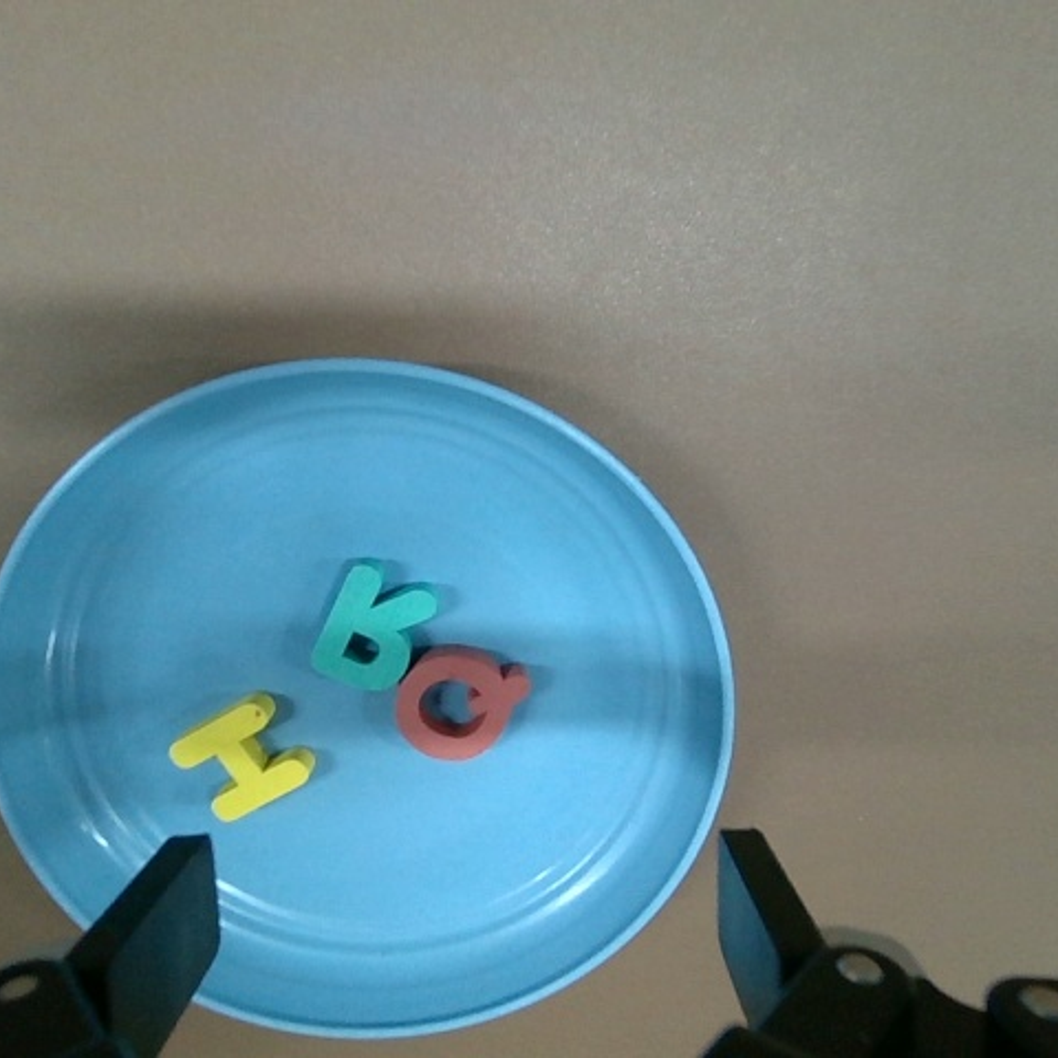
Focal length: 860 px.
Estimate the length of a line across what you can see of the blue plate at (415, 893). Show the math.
Physical size ≈ 19.1 cm
Edge pixels: (48, 494), (668, 896)
Size in pixels = √((668 - 48)² + (896 - 494)²) = 739 px
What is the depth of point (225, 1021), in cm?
27.7
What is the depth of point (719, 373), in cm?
22.6
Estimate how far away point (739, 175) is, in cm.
21.3
